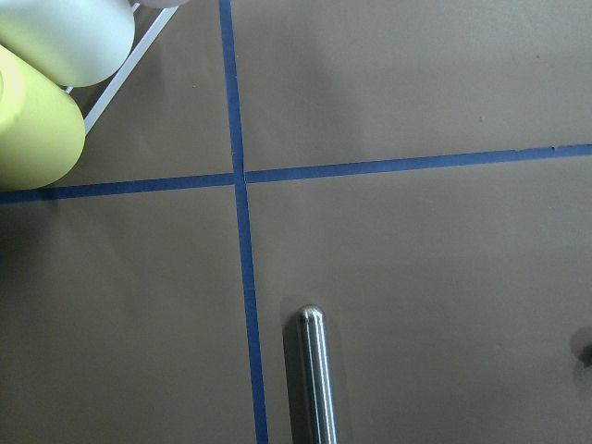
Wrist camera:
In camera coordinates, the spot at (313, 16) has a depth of 356 millimetres.
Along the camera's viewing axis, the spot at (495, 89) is 359 millimetres out.
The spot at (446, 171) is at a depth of 359 millimetres.
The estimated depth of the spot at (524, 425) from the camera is 362 millimetres.
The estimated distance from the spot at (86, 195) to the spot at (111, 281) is 74 millimetres.
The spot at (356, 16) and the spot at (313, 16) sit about 36 millimetres from each other.
